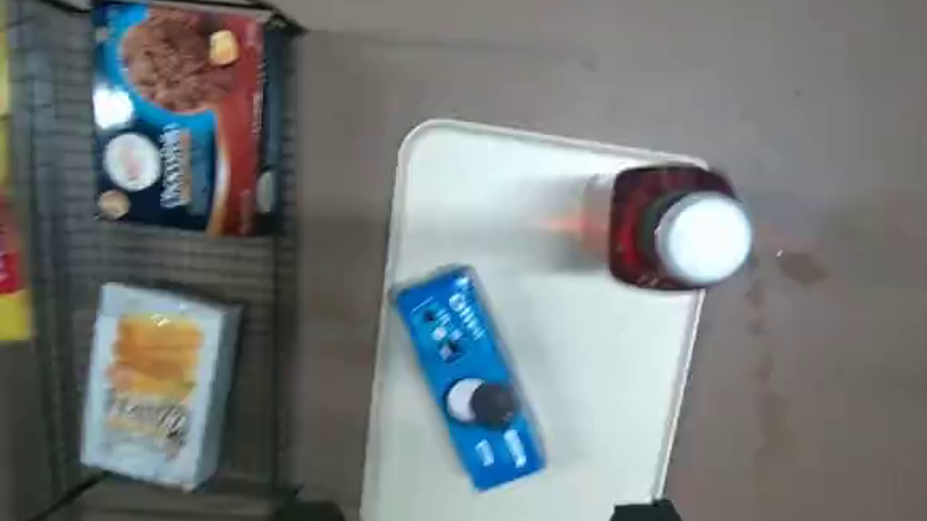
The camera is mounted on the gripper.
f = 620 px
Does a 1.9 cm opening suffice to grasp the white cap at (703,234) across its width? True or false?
false
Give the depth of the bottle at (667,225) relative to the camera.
28.0 cm
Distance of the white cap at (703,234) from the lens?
27.5 cm
